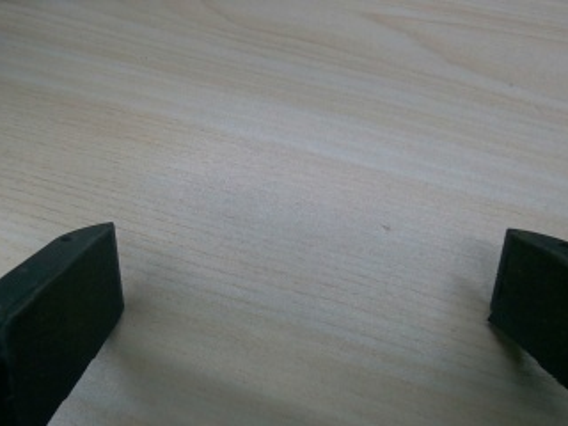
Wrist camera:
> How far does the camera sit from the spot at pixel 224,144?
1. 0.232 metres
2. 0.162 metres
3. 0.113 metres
2
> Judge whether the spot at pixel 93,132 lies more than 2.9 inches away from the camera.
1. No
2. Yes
2
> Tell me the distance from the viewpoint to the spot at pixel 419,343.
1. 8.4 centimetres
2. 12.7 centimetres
2
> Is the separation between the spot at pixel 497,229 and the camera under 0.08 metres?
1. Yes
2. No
2
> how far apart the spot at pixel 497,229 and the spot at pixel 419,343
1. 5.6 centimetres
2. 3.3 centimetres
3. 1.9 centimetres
1
